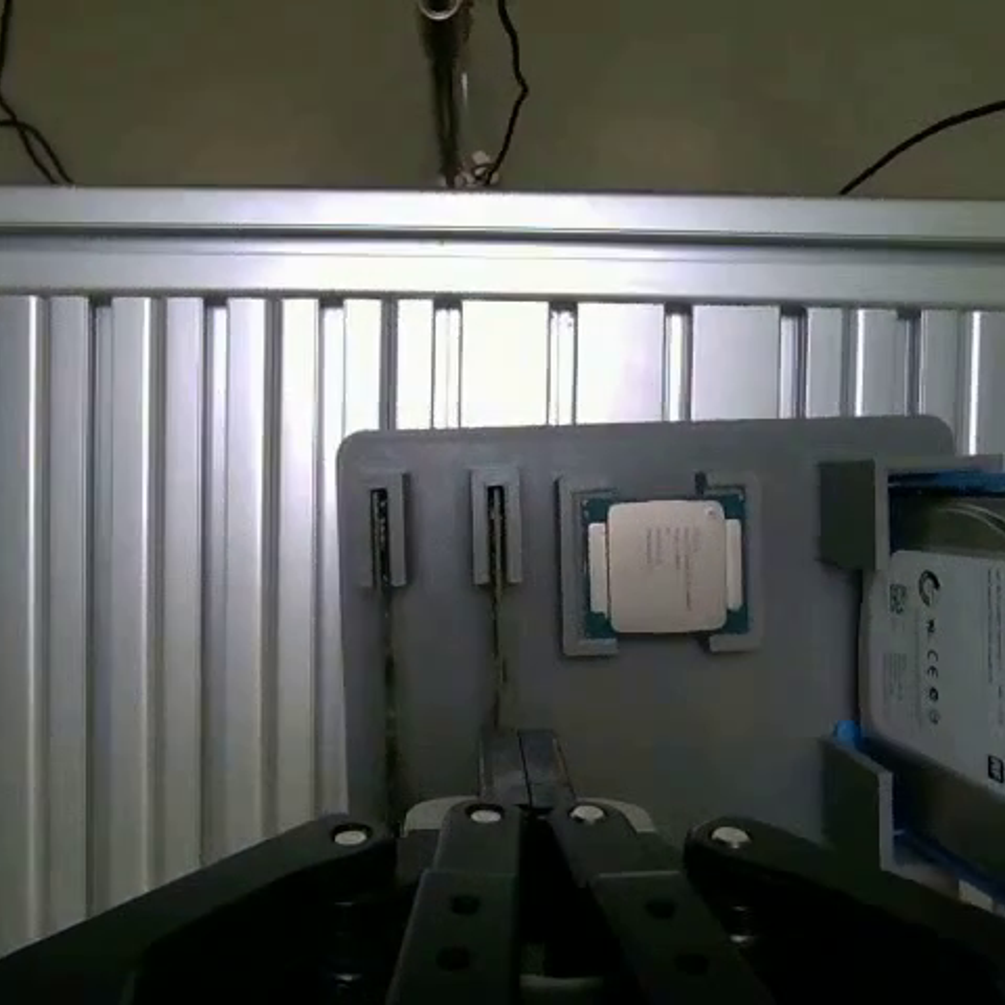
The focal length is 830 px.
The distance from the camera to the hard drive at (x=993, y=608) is 20.3 centimetres.
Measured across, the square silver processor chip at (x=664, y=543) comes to 3.7 centimetres.
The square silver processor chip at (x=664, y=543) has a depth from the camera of 26.1 centimetres.
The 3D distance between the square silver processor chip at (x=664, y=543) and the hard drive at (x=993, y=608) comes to 9.0 centimetres.
